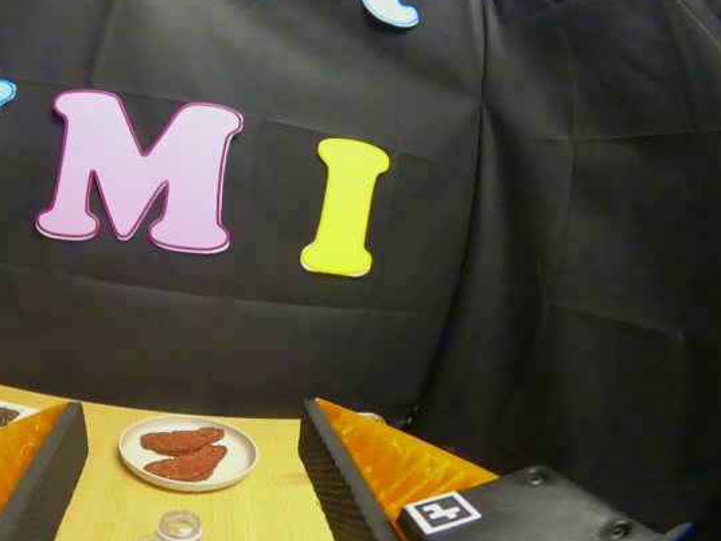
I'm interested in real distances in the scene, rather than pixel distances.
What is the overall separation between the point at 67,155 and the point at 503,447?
110.1 cm

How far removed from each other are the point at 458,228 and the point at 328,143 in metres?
0.368

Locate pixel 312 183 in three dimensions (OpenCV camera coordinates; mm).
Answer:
(-87, -187, 819)

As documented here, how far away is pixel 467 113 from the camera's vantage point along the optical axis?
97.8cm

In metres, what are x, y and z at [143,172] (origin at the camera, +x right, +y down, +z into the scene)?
(-0.367, -0.193, 0.672)

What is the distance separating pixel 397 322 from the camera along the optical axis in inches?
37.23

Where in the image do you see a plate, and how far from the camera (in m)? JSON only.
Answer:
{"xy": [188, 452], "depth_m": 0.565}

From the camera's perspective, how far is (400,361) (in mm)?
966

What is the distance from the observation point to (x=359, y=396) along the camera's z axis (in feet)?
3.067

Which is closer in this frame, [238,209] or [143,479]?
[143,479]

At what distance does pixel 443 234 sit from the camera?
3.186ft

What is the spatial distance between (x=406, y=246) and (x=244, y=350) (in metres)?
0.408

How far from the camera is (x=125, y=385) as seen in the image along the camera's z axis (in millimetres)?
713

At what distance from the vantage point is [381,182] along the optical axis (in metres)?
0.886

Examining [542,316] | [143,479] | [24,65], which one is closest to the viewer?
[143,479]

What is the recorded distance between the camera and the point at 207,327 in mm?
765

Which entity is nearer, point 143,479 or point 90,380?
point 143,479

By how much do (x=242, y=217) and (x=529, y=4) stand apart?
1.001m
